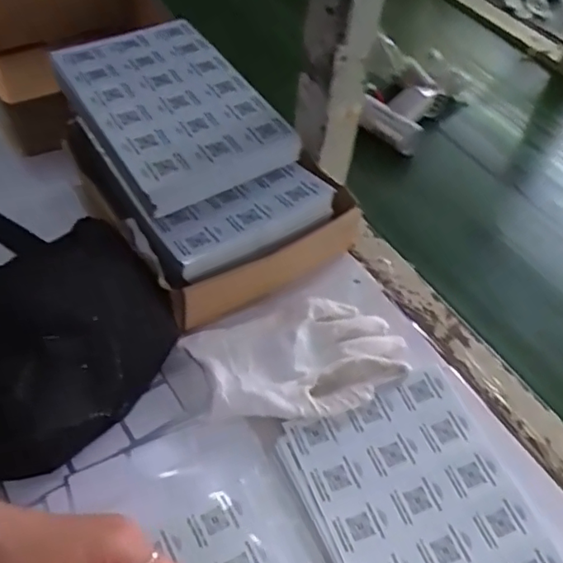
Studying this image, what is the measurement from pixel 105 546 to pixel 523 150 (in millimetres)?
807

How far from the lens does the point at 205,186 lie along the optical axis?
439 mm

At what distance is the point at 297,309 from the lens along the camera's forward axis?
0.475 metres

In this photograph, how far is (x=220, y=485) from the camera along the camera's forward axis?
1.273ft

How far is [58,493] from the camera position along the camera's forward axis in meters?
0.388

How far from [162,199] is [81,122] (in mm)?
144

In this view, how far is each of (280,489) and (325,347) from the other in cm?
11.6

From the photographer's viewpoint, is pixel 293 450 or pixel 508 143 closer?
pixel 293 450

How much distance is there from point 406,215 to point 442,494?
572 millimetres

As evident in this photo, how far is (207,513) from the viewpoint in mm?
377

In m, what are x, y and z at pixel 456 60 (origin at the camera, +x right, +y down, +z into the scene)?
(0.224, -0.283, 0.735)

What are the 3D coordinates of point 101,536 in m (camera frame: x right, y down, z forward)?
(-0.101, 0.143, 0.319)

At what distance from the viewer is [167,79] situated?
0.485 m

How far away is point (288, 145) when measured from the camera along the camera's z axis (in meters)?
0.454

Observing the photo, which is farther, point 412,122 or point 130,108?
point 412,122

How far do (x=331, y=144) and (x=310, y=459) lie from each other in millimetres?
265

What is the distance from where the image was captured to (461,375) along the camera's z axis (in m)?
0.461

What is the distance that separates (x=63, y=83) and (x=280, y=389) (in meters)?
0.331

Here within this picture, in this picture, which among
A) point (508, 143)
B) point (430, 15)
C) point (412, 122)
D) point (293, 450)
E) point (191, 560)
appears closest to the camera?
point (191, 560)

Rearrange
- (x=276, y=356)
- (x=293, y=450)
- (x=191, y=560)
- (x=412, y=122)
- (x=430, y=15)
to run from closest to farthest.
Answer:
(x=191, y=560), (x=293, y=450), (x=276, y=356), (x=412, y=122), (x=430, y=15)

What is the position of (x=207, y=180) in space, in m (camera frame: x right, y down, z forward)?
(-0.056, -0.077, 0.435)

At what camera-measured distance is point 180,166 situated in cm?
42.9

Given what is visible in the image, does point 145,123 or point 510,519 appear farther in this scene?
point 145,123
